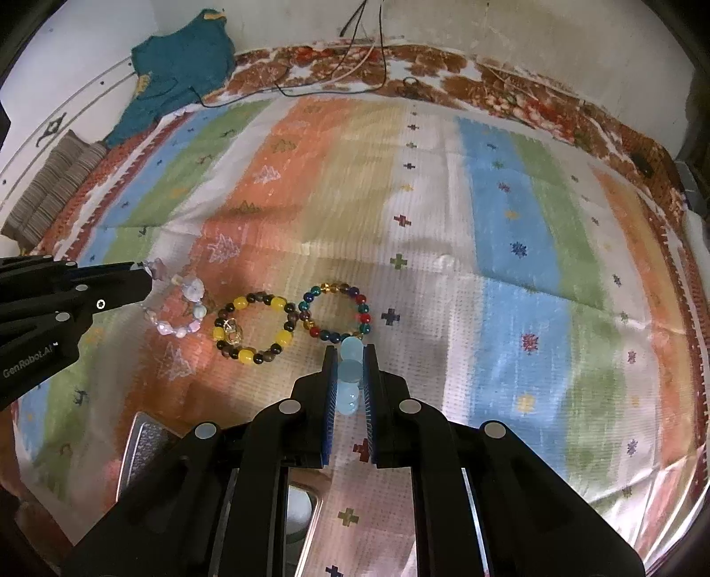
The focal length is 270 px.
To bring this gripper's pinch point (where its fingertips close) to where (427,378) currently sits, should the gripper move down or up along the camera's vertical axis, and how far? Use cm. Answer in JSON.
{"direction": "down", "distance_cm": 3.5}

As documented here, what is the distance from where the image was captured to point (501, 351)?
0.711 ft

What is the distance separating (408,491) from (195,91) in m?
0.948

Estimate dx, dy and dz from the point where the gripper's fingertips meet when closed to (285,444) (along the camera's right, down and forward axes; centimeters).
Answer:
(-2.0, 0.7, -6.3)

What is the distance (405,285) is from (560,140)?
1.935 ft

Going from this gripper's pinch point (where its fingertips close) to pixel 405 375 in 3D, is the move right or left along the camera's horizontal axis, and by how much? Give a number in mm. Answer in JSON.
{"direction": "right", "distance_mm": 41}

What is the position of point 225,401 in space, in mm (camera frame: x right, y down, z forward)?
(-110, 96, 202)

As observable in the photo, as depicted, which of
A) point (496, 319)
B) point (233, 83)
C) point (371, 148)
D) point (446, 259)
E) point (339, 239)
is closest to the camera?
point (496, 319)

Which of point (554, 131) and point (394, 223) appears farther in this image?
point (554, 131)

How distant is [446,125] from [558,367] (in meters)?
0.428

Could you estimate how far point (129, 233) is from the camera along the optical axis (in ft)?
0.968

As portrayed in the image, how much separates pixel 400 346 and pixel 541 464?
0.579ft

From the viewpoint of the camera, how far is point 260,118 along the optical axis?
1.388 ft

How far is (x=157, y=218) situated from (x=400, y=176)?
343 millimetres

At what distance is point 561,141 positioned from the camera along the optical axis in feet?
1.409

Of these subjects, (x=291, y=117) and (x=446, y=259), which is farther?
(x=291, y=117)

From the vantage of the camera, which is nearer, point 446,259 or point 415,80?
point 446,259

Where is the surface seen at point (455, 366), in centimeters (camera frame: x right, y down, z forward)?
(8.6, 6.4, 21.3)

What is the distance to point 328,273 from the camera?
261mm

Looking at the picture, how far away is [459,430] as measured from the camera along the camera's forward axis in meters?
0.070

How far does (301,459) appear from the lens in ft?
0.213

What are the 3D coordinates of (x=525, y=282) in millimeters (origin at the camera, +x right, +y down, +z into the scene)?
(183, -8, 251)

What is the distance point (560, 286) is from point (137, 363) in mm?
464

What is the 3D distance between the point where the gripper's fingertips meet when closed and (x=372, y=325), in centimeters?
10.6

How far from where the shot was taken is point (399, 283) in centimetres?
25.1

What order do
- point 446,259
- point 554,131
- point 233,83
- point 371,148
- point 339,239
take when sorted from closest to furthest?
point 446,259
point 339,239
point 371,148
point 554,131
point 233,83

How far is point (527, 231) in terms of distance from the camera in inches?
11.34
